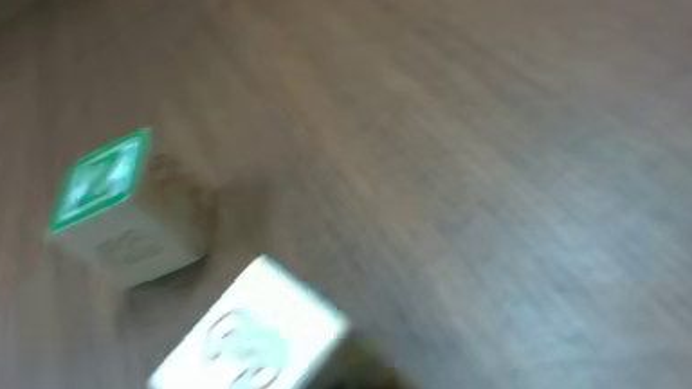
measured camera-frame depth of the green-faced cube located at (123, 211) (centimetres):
15.3
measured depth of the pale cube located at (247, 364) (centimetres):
8.4
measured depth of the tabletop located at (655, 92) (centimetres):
13.0
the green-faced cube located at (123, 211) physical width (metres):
0.045
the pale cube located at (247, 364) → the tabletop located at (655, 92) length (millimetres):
106
